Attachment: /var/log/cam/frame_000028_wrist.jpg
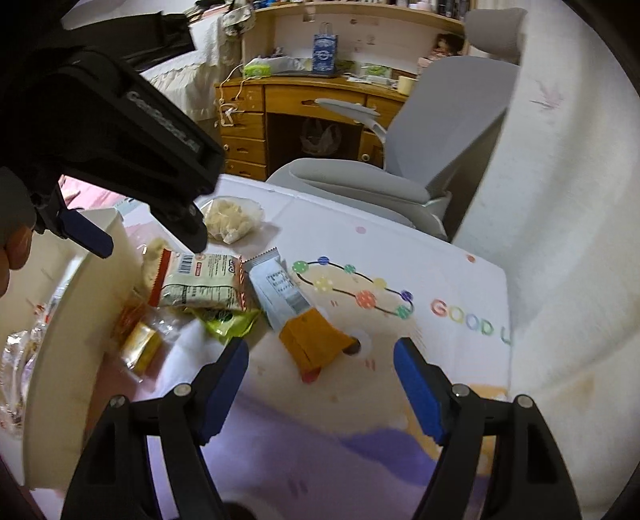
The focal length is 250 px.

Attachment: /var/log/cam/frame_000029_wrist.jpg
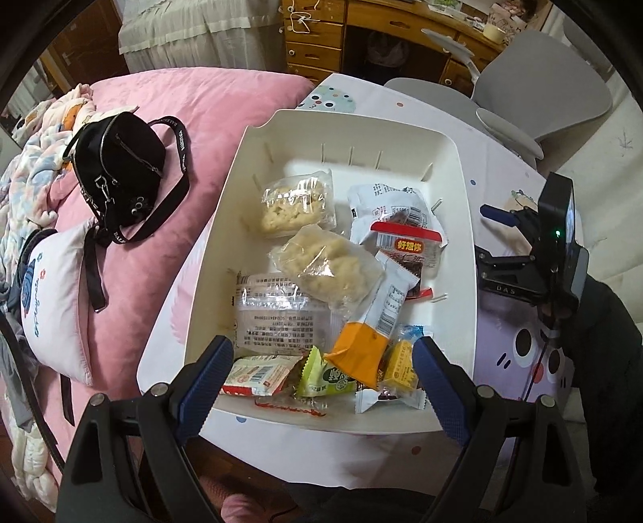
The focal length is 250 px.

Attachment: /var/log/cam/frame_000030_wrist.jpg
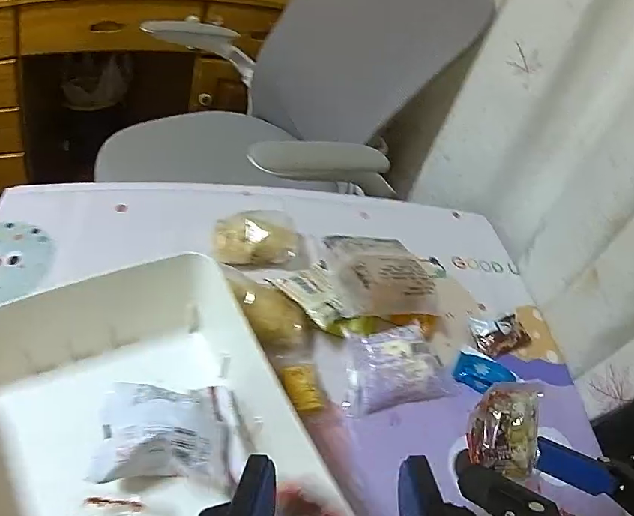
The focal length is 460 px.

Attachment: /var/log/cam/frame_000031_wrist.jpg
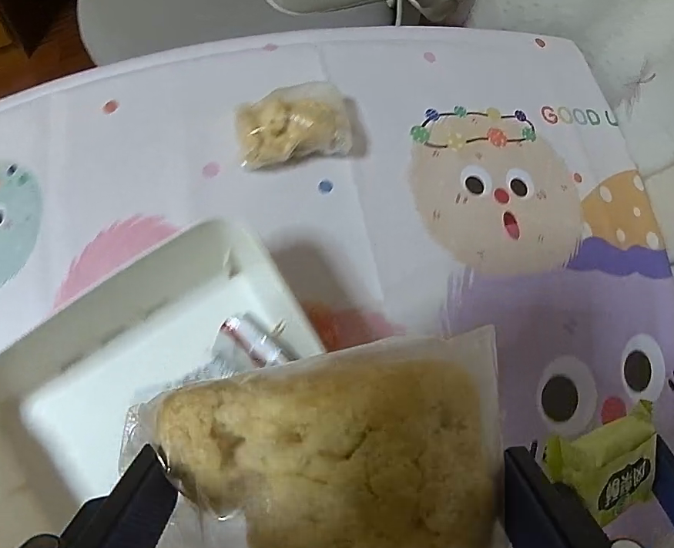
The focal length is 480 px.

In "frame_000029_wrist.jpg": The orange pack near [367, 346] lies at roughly 19.1 cm from the camera.
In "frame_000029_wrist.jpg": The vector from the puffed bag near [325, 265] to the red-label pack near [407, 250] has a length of 9.5 cm.
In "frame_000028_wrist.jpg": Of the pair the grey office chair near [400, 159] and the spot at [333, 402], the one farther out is the grey office chair near [400, 159].
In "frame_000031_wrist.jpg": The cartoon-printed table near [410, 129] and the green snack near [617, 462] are 31.4 cm apart.
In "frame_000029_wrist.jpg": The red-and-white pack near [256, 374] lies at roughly 19.0 cm from the camera.
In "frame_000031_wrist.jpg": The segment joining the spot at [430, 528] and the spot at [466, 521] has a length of 0.8 cm.
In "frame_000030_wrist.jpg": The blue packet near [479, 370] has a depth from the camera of 42.4 cm.
